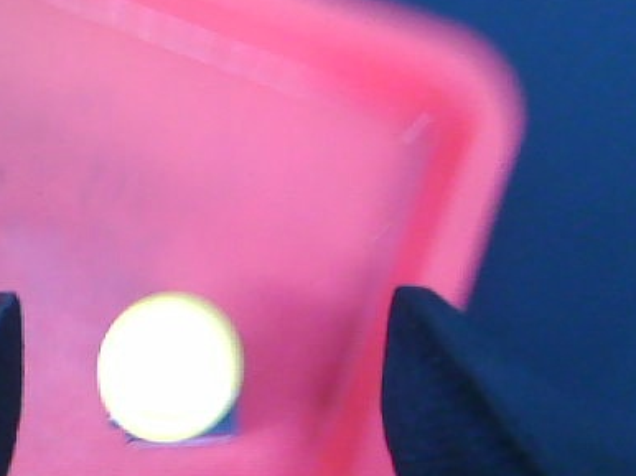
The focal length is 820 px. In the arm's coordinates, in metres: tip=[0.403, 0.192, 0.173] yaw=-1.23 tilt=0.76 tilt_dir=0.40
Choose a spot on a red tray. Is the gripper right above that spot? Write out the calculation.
Red tray: at (78, 106)
Spot straight below the gripper: (214, 409)
Offset right in the image: about -0.058 m
Offset up in the image: about 0.126 m
Image right, in the arm's axes = (cos(yaw), sin(yaw)) = (cos(-1.23), sin(-1.23)) = (0.334, -0.942)
Image up, in the arm's axes = (-sin(yaw), cos(yaw)) = (0.942, 0.334)
Move = offset right * image right + offset up * image up = -0.058 * (0.334, -0.942) + 0.126 * (0.942, 0.334) = (0.099, 0.097) m
Goal = tip + move = (0.403, 0.192) + (0.099, 0.097) = (0.502, 0.289) m
Distance to move = sqrt(0.099^2 + 0.097^2) = 0.139 m
Lined up (within 0.02 m)? 0.139 >= 0.02, so no
